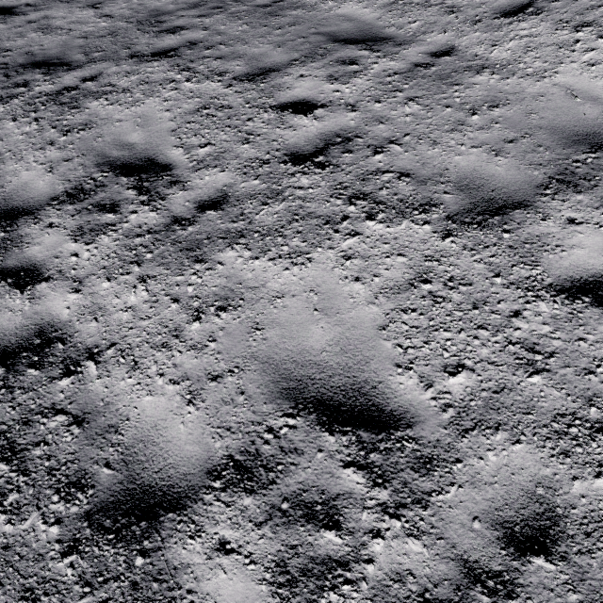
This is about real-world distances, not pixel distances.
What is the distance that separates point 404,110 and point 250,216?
2.54 metres

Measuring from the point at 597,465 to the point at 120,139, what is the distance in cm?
635

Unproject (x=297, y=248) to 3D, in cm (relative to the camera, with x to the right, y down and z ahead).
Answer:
(-4, -56, 319)

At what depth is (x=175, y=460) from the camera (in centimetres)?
248

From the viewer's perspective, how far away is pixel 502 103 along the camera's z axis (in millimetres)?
3789

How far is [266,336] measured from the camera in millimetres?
2822

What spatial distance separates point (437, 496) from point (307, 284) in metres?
1.99

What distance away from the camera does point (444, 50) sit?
14.8ft

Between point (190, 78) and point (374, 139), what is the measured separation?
339cm

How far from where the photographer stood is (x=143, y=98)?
4859 mm

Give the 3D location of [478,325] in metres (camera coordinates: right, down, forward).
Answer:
(1.53, 0.21, 2.61)

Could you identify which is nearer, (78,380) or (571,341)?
(571,341)

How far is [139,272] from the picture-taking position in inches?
131

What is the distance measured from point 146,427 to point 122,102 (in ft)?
16.8

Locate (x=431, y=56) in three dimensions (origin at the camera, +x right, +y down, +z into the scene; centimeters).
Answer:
(193, -366, 449)

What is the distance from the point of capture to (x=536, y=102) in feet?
12.2

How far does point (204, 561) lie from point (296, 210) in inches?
127

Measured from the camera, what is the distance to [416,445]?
7.55ft

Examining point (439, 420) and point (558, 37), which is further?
point (558, 37)

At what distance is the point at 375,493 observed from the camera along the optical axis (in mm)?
2209

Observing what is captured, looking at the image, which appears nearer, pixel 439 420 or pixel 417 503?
pixel 417 503

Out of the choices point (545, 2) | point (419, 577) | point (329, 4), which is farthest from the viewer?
point (329, 4)

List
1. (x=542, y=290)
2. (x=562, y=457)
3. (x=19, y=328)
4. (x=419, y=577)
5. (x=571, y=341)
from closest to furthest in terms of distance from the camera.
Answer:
(x=419, y=577)
(x=562, y=457)
(x=571, y=341)
(x=542, y=290)
(x=19, y=328)
